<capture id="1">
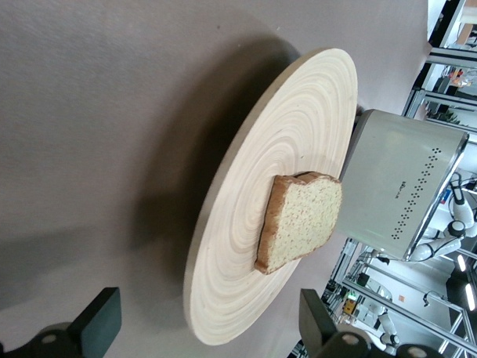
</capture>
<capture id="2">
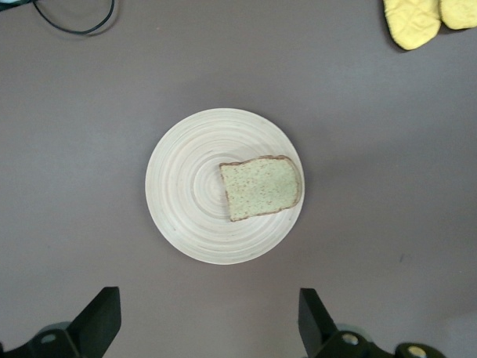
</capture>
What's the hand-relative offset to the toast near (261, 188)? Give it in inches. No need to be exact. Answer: 3 inches to the right, 1 inch up and 17 inches forward in the hand's frame.
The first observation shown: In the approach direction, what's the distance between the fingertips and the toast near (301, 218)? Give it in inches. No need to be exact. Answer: 8 inches from the fingertips.
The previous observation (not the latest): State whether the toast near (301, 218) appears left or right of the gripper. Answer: The toast near (301, 218)? right.
